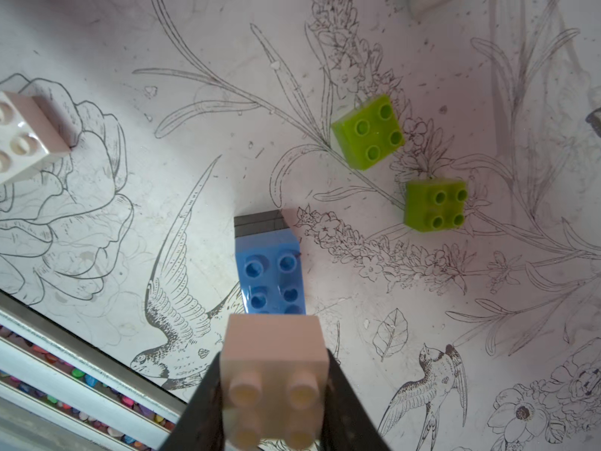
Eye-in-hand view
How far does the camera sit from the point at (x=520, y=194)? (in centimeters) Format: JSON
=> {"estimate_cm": 22.6}
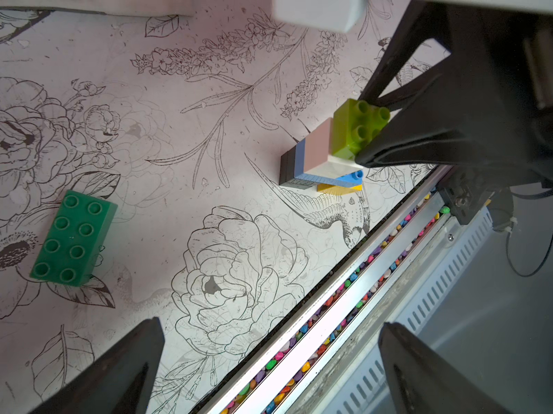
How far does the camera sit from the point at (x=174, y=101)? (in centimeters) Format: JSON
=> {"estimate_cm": 22.5}
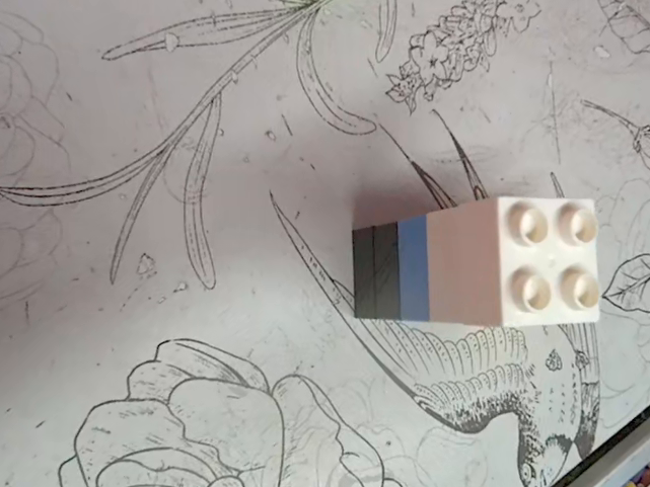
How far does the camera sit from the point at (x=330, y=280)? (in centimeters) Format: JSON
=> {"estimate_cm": 25.8}
